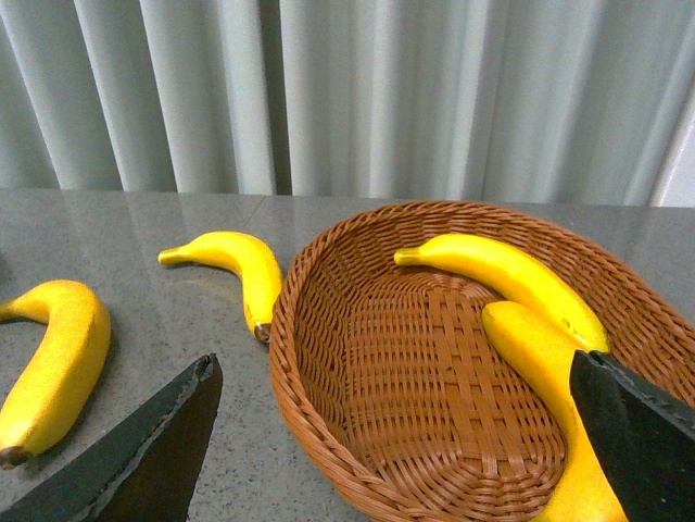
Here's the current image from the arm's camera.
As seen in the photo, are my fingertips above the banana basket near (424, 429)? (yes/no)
Yes.

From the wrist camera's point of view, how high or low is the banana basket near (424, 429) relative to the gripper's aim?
Down 14.9 cm.

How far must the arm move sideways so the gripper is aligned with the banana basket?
Right 3.8 cm.

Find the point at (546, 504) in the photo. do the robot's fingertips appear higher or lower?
Higher.

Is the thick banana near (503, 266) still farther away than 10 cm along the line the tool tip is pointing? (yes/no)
Yes.

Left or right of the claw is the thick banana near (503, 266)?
Right.

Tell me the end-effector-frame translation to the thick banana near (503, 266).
Right 12.2 cm, down 11.5 cm, forward 24.2 cm.

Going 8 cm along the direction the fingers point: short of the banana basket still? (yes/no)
Yes.

